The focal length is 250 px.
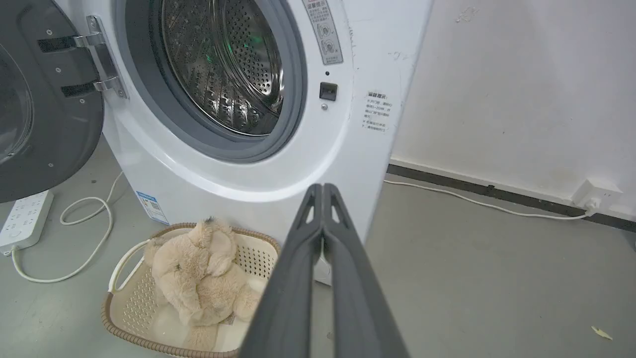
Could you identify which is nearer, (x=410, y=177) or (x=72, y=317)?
(x=72, y=317)

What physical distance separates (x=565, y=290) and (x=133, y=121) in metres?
1.126

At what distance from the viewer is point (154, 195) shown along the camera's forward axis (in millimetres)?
613

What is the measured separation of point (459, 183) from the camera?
87.4cm

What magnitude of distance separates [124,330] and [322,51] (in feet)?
1.692

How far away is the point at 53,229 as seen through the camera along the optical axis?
0.701 metres

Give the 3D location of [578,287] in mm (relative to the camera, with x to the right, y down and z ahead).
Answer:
(709, 299, 611)

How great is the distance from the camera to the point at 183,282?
436 millimetres

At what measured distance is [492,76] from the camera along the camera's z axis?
0.661 metres

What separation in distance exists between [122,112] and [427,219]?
0.858 m

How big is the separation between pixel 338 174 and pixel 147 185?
507mm

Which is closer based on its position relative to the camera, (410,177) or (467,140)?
(467,140)

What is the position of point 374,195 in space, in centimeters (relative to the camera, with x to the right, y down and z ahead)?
(8.8, 2.8, 36.6)

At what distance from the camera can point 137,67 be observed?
414 mm

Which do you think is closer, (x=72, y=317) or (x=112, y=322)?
(x=112, y=322)

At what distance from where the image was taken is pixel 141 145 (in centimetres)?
50.3

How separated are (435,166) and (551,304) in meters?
0.499

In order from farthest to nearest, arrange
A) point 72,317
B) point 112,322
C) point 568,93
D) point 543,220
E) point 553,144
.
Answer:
point 543,220
point 553,144
point 568,93
point 72,317
point 112,322

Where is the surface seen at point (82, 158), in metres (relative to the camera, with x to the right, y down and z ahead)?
(-0.462, -0.035, 0.467)

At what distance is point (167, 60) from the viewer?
472mm

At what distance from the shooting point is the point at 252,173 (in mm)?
463

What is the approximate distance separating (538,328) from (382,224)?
0.441 m

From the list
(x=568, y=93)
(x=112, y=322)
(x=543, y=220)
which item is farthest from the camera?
(x=543, y=220)
